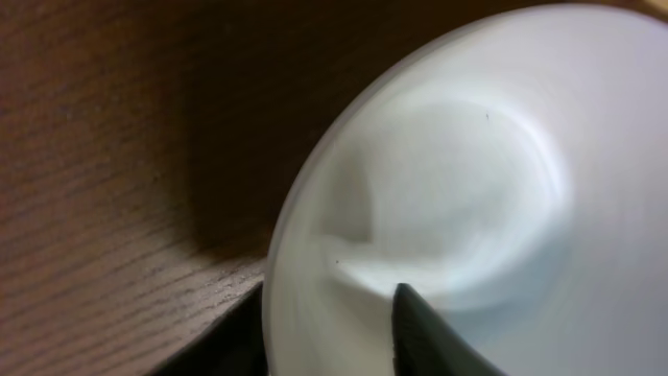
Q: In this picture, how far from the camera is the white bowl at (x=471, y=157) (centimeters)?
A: around 10.7 centimeters
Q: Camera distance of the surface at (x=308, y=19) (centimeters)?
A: around 9.8 centimeters
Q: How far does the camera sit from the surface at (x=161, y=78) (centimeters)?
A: around 9.6 centimeters
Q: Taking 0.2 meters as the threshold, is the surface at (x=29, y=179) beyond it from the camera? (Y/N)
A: N
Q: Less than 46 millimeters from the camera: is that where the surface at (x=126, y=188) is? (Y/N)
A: N
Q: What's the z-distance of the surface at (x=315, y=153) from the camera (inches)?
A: around 4.1 inches
